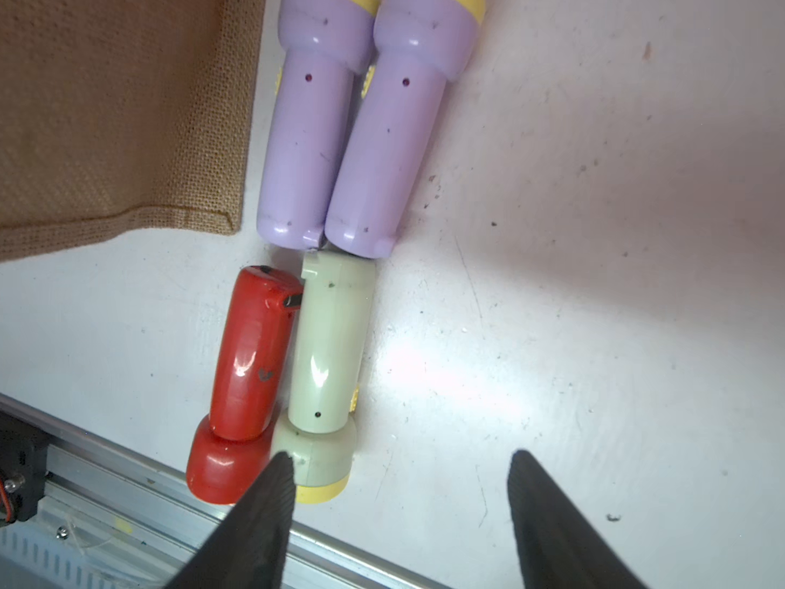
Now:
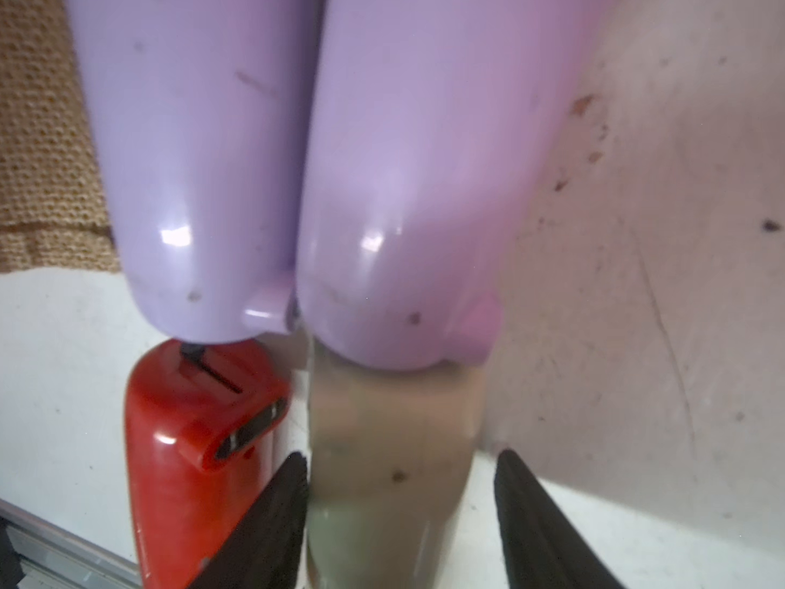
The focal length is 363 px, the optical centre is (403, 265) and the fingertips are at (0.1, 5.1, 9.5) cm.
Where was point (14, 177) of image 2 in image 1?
[189, 184]
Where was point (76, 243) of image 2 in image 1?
[207, 218]
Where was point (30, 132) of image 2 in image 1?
[202, 166]
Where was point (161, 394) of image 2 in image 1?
[257, 277]
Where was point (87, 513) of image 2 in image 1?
[133, 417]
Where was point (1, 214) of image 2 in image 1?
[178, 200]
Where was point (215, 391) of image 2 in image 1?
[277, 281]
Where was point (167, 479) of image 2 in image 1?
[252, 316]
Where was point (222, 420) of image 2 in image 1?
[286, 289]
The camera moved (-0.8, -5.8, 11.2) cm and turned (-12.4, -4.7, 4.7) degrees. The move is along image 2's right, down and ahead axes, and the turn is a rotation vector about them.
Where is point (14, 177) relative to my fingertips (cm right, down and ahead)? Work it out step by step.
Same point in image 1: (189, 184)
Lens distortion: small
With the camera's turn undone = (189, 184) rotated by (12.4, 4.7, -4.7) degrees = (205, 120)
Parallax in x = 205 - 14 = 191 px
Pixels from centre = 205 - 403 = -198 px
Depth = (focal length * move right - pixels from centre * move ahead) / parallax = (363 * (-0.8) - (-198) * 11.2) / 191 = (-290.4 - (-2217.6)) / 191 = 1927.2 / 191 = 10.1 cm
Right of the camera: about -10.9 cm
Down from the camera: about -2.3 cm
Offset = (right, down, depth) - fingertips = (-10.9, -2.3, 10.1) - (0.1, 5.1, 9.5) = (-11.0, -7.4, 0.6) cm
Between the fingers? no
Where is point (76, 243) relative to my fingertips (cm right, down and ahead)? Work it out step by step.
Same point in image 1: (207, 218)
Lens distortion: small
With the camera's turn undone = (207, 218) rotated by (12.4, 4.7, -4.7) degrees = (229, 154)
Parallax in x = 229 - 76 = 153 px
Pixels from centre = 229 - 403 = -174 px
Depth = (focal length * move right - pixels from centre * move ahead) / parallax = (363 * (-0.8) - (-174) * 11.2) / 153 = (-290.4 - (-1948.8)) / 153 = 1658.4 / 153 = 10.8 cm
Right of the camera = (x - centre x) * depth / focal length = (76 - 403) * 10.8 / 363 = -9.7 cm
Down from the camera = (y - centre y) * depth / focal length = (243 - 265) * 10.8 / 363 = -0.7 cm
Offset = (right, down, depth) - fingertips = (-9.7, -0.7, 10.8) - (0.1, 5.1, 9.5) = (-9.8, -5.8, 1.3) cm
Between the fingers? no
